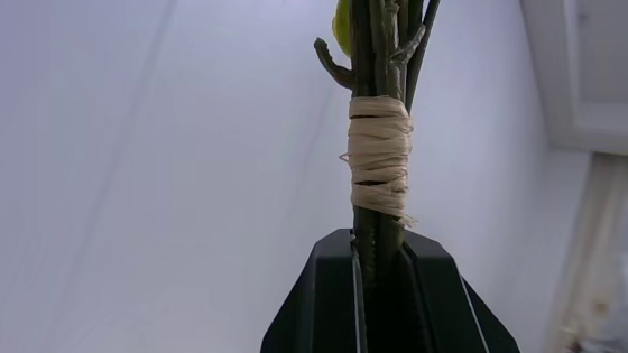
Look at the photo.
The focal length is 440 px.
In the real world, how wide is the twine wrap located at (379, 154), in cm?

roughly 1.3cm

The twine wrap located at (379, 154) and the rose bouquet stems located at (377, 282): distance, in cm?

roughly 2.5cm

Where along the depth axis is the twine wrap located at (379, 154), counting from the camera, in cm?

roughly 8.7cm

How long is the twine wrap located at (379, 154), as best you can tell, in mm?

roughly 23mm

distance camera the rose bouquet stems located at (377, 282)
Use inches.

roughly 3.4in

